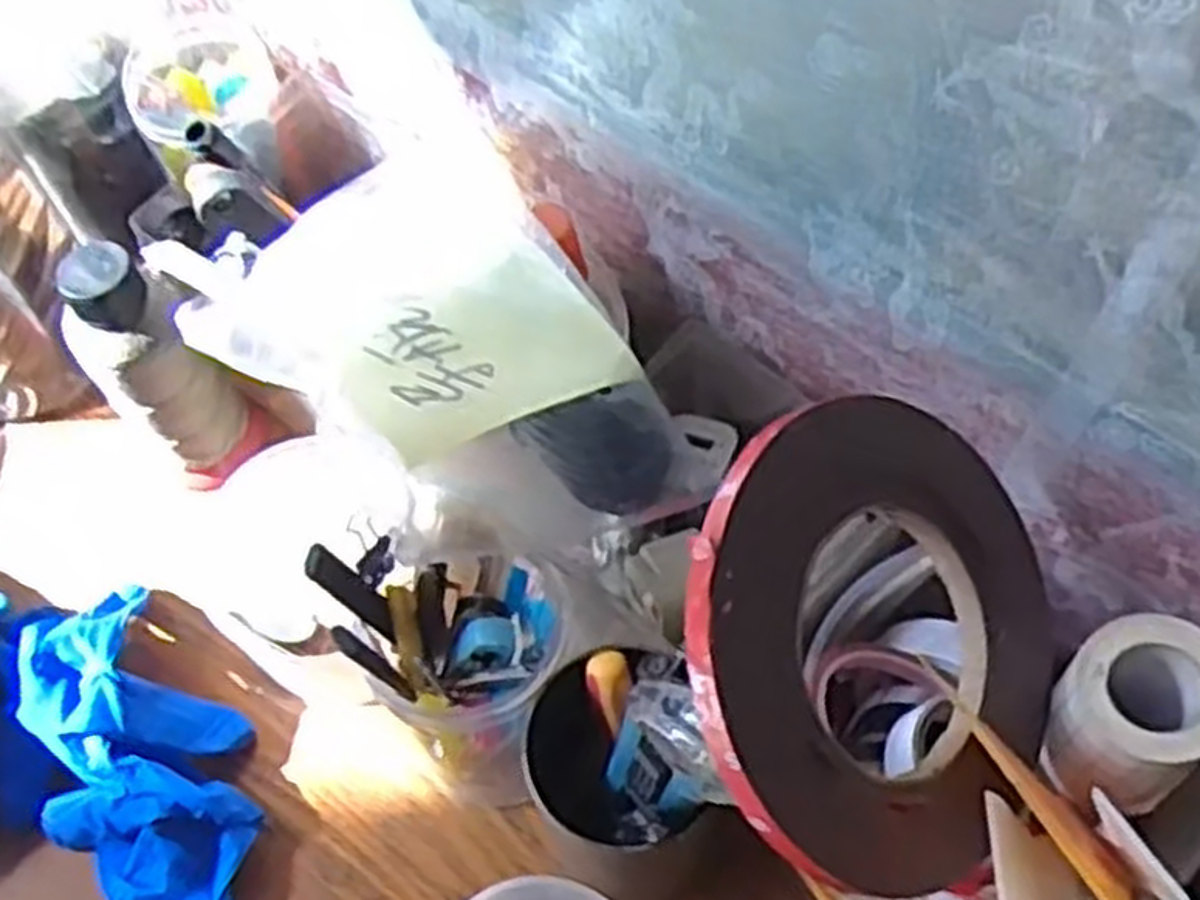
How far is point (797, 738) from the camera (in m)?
0.332
